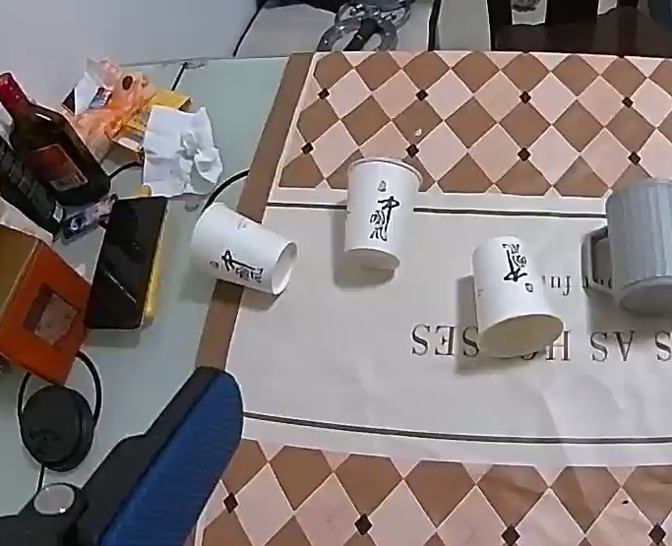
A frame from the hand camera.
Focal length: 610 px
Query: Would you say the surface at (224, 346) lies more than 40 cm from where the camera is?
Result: Yes.
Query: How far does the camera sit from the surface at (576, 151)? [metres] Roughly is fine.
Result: 0.60 m from the camera.
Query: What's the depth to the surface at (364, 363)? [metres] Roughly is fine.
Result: Somewhere near 0.54 m.
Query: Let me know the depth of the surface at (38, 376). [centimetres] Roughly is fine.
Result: It's about 61 cm away.
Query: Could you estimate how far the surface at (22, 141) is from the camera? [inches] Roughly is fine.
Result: 24 in from the camera.
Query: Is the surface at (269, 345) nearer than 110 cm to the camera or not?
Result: Yes.
